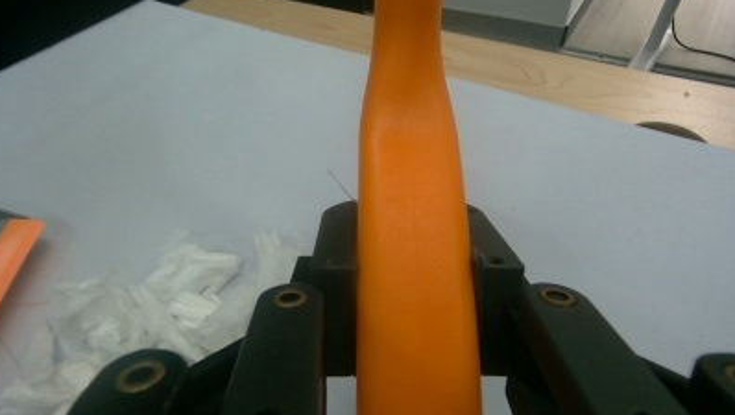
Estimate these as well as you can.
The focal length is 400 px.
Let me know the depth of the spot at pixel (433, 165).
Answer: 87 mm
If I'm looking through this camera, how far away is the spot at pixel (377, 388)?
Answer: 70 mm
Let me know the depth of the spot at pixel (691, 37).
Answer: 1378 mm
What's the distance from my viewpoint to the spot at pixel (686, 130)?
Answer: 260 mm
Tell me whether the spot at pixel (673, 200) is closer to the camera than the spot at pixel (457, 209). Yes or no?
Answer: No
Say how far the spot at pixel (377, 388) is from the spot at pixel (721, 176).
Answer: 240 mm
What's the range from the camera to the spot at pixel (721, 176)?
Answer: 214 mm
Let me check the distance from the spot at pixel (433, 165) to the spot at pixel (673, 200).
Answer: 187 mm
